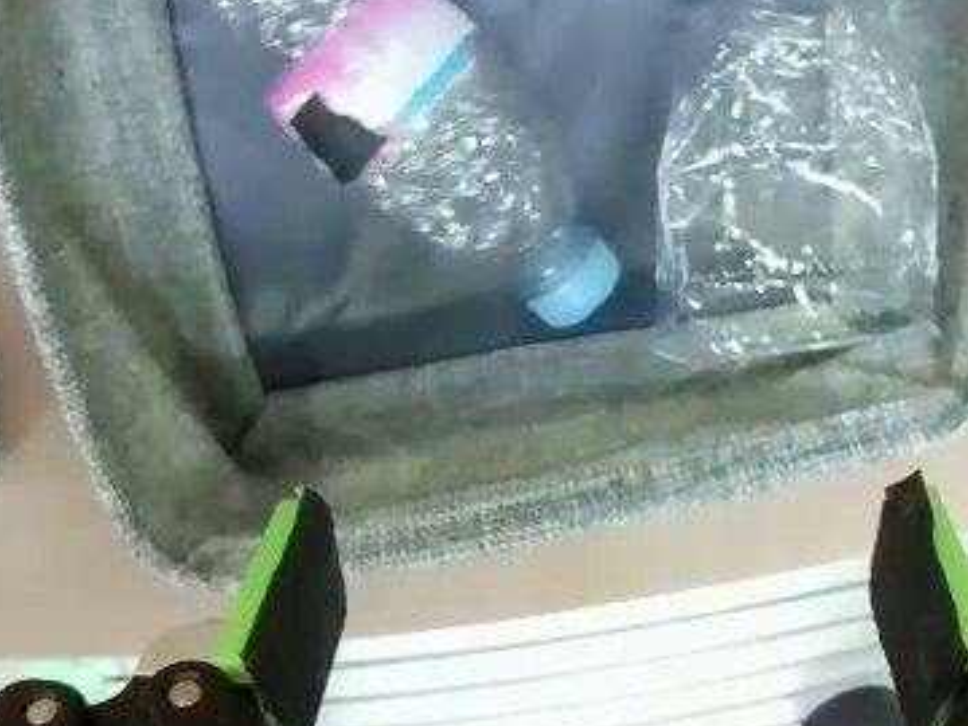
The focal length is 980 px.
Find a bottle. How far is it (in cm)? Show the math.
Pixel: (388, 95)
Endpoints: (327, 171), (475, 33)
Size in pixels = sqrt((475 - 327)^2 + (171 - 33)^2) = 202 px
Real size ≈ 5.6 cm
Distance = focal length * real size / size in pixels = 980 * 5.6 / 202 = 27.2 cm
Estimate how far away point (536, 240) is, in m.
0.30
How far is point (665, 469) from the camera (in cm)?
29.5
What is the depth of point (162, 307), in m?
0.30
